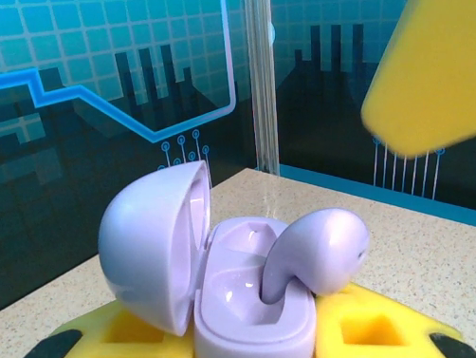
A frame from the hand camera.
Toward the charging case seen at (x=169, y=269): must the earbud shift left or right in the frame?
left
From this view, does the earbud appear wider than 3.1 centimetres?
no
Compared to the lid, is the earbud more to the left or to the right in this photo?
right
